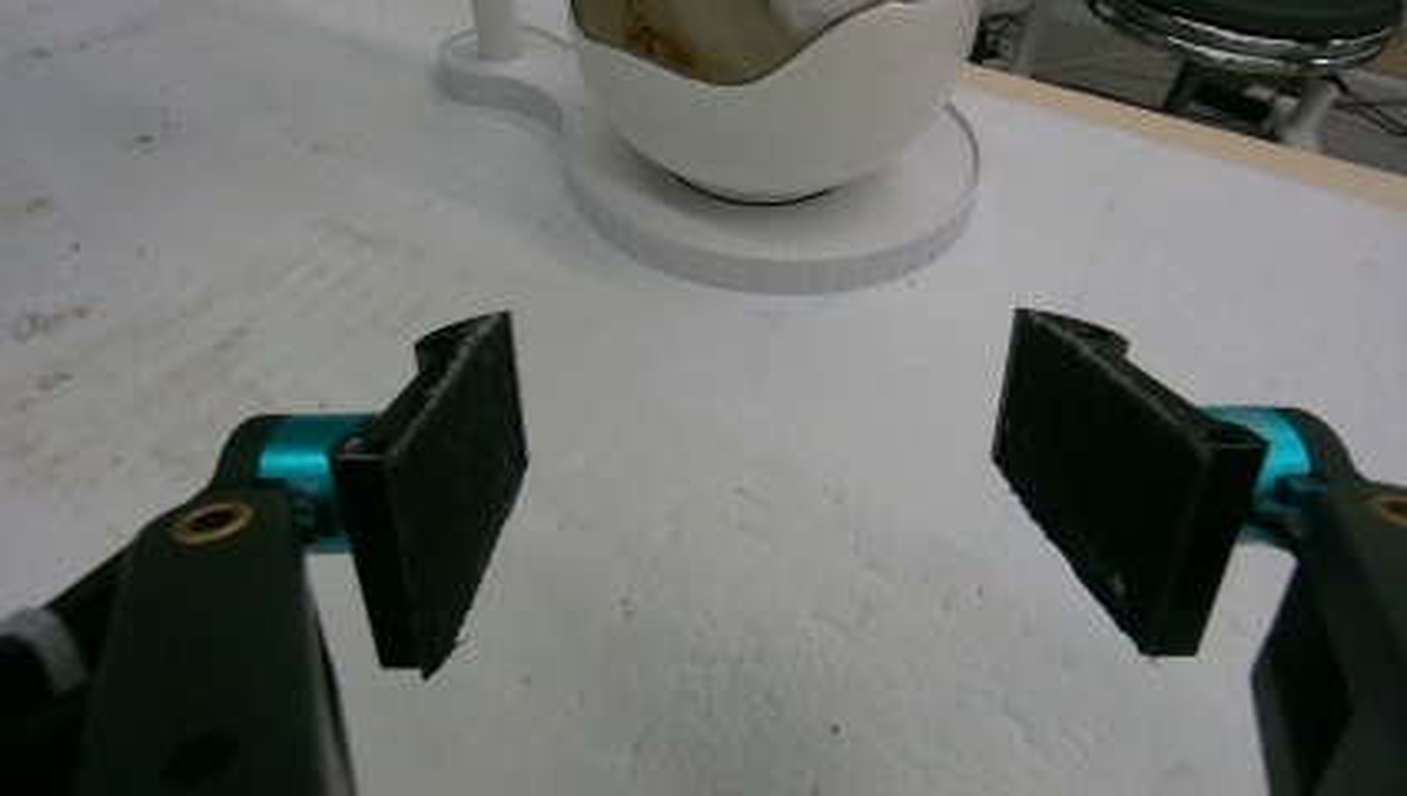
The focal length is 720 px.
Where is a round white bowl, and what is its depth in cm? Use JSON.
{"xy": [768, 140], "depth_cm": 21.9}
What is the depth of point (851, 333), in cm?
23.9
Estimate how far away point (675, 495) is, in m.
0.195
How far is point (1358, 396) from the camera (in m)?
0.225
